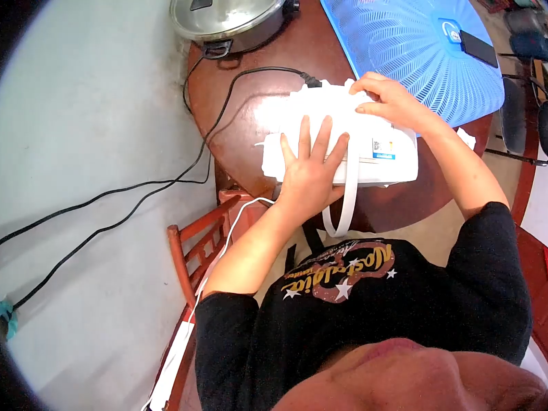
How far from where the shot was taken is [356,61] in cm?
43.1

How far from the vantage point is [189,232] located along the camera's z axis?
0.736 metres

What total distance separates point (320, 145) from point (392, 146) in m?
0.130

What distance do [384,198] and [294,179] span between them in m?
0.461

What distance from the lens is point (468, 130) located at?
18.04 inches

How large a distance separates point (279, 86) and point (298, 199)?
2.045 feet

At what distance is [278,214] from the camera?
12.50 inches

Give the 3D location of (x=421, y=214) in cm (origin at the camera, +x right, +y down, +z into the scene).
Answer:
(50.1, 3.0, 59.1)

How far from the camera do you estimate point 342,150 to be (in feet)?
0.992

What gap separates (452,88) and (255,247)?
1.835ft

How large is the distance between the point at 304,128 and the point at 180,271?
1.935 feet

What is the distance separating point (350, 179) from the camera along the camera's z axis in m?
0.317

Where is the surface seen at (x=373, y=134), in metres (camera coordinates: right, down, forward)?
(0.164, -0.120, 0.309)

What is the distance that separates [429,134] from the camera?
240 mm

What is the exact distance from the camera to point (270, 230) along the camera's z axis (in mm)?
321

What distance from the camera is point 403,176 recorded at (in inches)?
13.14

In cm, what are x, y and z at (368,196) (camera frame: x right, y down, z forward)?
(31.8, -2.9, 66.0)
